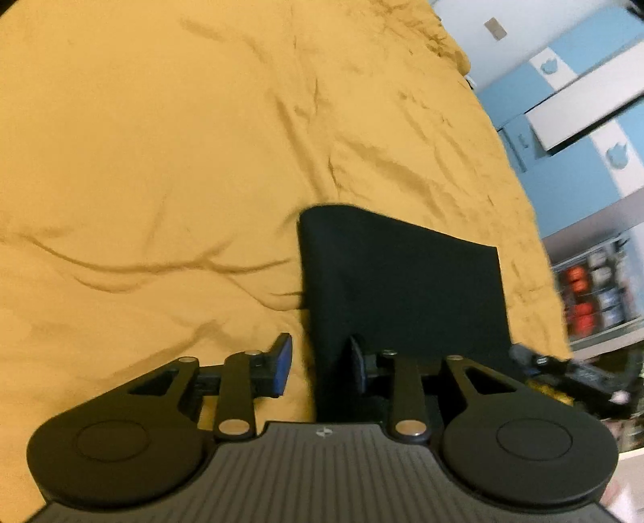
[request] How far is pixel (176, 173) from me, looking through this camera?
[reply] 17 cm.
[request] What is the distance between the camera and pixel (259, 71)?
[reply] 25 cm.
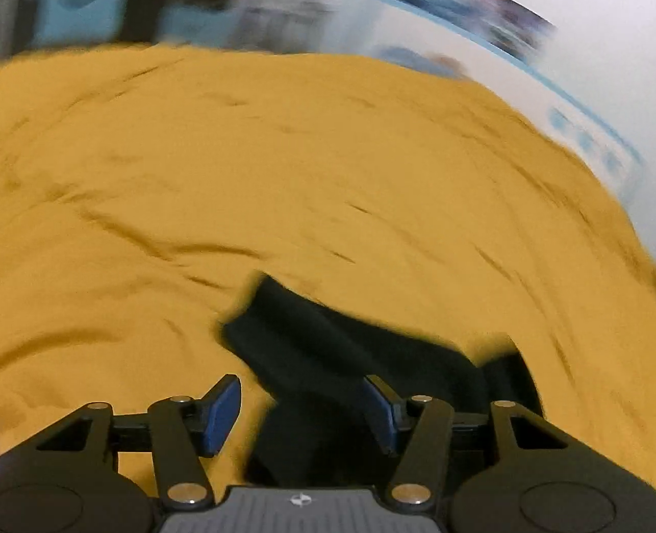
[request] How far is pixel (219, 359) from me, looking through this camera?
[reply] 23 cm.
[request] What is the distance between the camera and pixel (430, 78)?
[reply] 127 cm.
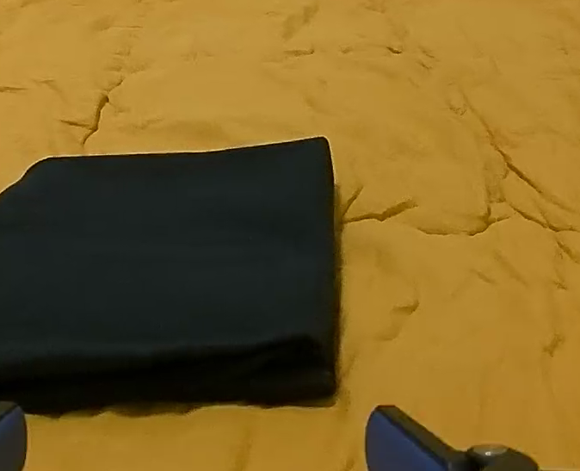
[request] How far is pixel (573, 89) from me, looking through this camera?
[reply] 60 cm.
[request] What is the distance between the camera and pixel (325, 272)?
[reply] 33 cm.
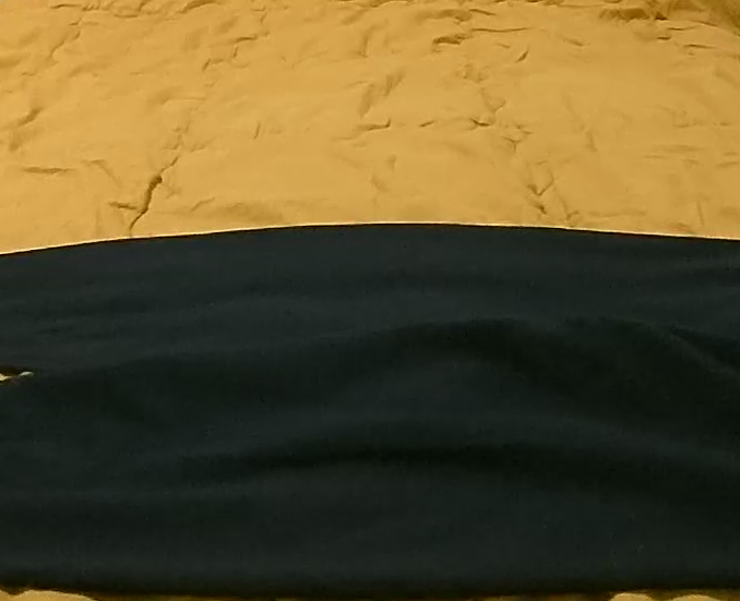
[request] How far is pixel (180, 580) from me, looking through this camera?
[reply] 29 cm.
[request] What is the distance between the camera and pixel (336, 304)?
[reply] 52 cm.
